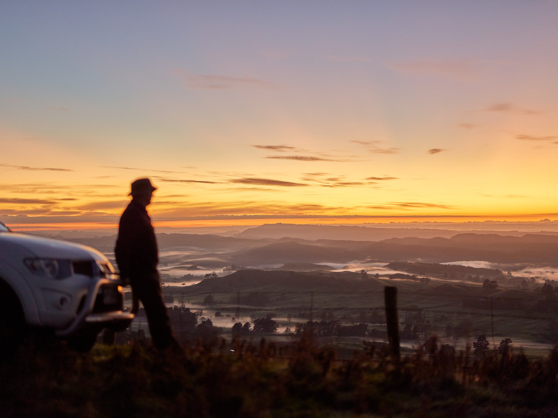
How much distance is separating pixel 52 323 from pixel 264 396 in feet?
7.80

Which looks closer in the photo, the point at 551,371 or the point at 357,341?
the point at 551,371

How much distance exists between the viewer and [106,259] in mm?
6535

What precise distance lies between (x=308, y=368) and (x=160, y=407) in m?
1.96

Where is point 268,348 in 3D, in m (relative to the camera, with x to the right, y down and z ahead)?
(-0.15, 1.90, 7.25)

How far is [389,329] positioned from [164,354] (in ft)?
11.6

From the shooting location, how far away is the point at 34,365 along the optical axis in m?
5.57

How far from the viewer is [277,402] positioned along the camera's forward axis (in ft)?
17.4

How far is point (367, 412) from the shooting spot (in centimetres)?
561

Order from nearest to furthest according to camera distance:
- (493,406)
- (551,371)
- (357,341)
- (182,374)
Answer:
(182,374) < (493,406) < (551,371) < (357,341)

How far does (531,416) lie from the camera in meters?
6.45

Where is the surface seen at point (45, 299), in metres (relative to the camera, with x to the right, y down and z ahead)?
(-2.42, 0.94, 5.53)

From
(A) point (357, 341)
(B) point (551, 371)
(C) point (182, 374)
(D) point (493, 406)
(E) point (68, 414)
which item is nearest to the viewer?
(E) point (68, 414)

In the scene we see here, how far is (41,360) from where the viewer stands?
5.63 meters

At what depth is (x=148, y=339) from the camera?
7115mm

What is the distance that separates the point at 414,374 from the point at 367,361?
81 centimetres

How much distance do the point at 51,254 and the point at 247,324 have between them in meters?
44.8

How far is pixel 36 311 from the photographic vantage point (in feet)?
18.2

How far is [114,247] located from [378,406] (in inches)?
148

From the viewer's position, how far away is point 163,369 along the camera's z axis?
5726 mm

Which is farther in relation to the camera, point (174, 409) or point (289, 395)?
point (289, 395)

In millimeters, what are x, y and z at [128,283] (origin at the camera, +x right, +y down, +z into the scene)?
(-1832, 914, 6506)
